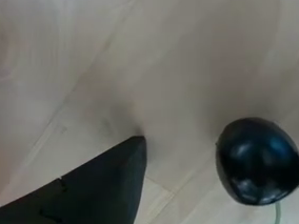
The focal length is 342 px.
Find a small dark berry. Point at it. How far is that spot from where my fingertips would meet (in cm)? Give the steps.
Where the fingertips would meet: at (229, 150), depth ~ 11.0 cm
Small dark berry: at (258, 162), depth ~ 9.6 cm
Forward = object depth - fingertip depth = 9.6 - 11.0 = -1.4 cm
Right of the fingertips ~ 0.7 cm
Down from the fingertips ~ 0.1 cm
Total distance = sqrt(forward**2 + right**2 + down**2) = sqrt((-1.4)**2 + 0.7**2 + 0.1**2) = 1.6 cm
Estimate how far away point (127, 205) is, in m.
0.102
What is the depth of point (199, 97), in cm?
10.6
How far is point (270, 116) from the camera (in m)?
0.110
